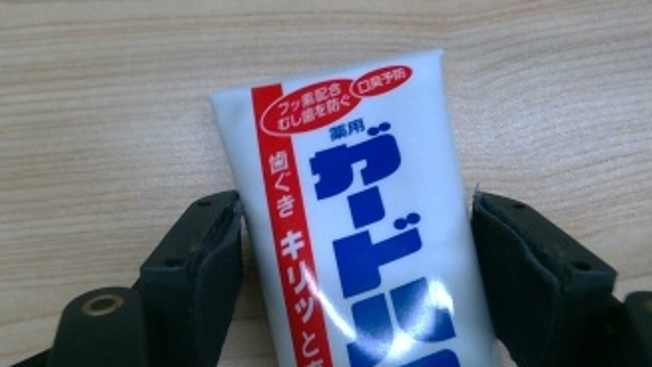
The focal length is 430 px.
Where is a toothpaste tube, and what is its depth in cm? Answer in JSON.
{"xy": [369, 260], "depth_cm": 7.3}
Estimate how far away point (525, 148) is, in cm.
11.7
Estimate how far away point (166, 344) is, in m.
0.068
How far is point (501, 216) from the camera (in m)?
0.083
